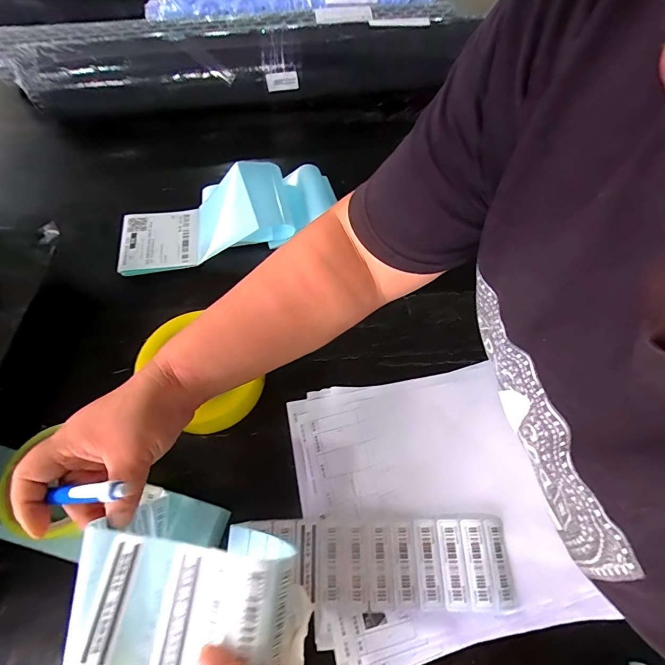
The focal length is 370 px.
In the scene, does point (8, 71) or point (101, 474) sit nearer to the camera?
point (101, 474)

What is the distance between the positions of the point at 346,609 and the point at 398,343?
26.9 cm

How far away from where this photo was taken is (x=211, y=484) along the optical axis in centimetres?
36.9

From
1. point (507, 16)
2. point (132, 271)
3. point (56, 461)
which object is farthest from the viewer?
point (132, 271)

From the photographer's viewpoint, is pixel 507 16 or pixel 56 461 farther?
pixel 56 461

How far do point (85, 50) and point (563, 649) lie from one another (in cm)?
94.8

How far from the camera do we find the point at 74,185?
55.6 cm

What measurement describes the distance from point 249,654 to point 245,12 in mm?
888

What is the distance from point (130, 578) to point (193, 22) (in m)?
0.802

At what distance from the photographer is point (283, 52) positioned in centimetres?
59.5

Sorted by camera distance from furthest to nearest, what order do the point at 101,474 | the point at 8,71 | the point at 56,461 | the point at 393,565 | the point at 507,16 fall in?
the point at 8,71
the point at 393,565
the point at 101,474
the point at 56,461
the point at 507,16

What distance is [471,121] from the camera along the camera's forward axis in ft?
0.682

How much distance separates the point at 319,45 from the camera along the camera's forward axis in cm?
59.9

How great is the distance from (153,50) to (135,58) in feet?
0.103

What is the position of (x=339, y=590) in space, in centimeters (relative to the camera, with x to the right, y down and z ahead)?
(0.6, 22.8, 32.9)

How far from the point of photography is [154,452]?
276mm

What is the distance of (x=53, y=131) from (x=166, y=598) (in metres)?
0.725

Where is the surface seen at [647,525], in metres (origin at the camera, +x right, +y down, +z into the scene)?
(0.151, 0.092, 0.178)

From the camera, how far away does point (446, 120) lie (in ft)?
0.733

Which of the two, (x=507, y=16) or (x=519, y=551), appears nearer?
(x=507, y=16)

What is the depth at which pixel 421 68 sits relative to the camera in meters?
0.643

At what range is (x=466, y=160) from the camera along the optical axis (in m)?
0.219

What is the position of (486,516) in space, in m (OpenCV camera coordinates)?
(0.146, 0.174, 0.353)
